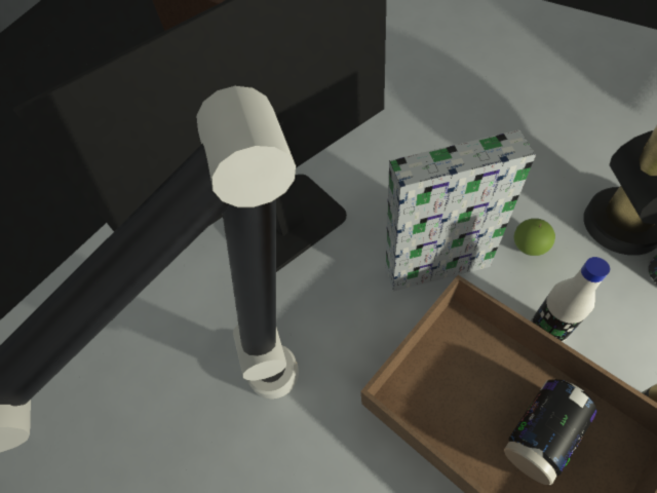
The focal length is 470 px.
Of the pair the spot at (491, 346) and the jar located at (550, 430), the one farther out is the spot at (491, 346).
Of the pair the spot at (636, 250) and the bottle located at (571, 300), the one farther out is the spot at (636, 250).
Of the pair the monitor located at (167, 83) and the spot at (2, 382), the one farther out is the monitor located at (167, 83).
